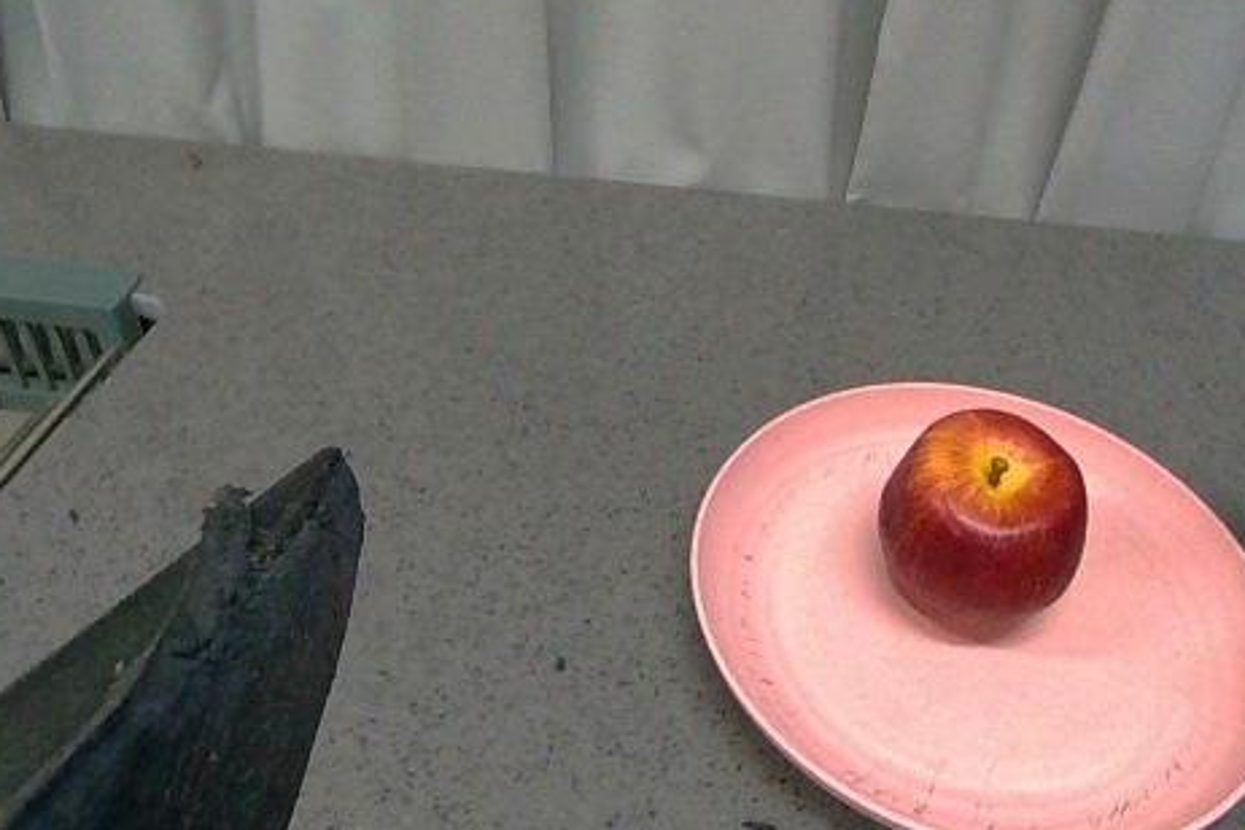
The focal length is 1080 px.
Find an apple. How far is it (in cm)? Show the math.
Location: (982, 507)
Edge pixels: (920, 613), (1047, 435)
Size in the image = √((1047 − 920)² + (613 − 435)²) = 219 px
True size ≈ 8.4 cm
Distance from the camera = focal length × true size ÷ size in the image = 1080 × 8.4 ÷ 219 = 41.4 cm
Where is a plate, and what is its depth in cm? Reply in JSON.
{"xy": [1090, 737], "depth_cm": 39.4}
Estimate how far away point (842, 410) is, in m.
0.505
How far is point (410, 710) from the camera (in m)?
0.396
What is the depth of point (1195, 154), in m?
0.681
